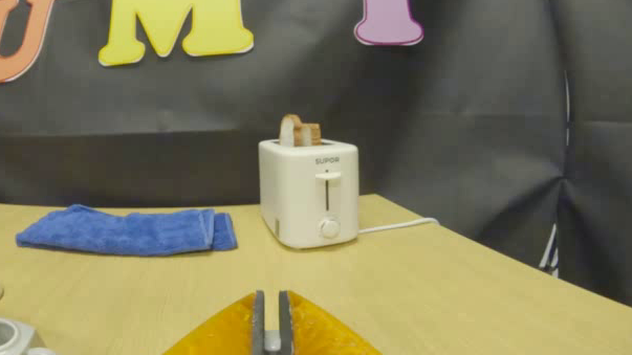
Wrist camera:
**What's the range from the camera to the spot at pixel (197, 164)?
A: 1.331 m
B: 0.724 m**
B

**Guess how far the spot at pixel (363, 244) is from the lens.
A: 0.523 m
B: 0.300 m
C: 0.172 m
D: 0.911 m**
A

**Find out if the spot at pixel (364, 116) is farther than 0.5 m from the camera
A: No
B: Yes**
B

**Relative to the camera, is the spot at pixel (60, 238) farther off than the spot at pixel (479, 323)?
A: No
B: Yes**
B

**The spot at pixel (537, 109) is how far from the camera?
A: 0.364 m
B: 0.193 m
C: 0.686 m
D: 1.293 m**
C

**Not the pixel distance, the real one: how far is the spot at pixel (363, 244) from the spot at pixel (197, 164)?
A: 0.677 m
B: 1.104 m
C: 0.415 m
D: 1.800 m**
C

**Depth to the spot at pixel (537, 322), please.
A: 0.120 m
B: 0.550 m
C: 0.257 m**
C

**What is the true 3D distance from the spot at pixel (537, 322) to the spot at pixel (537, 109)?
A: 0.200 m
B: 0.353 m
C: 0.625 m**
C

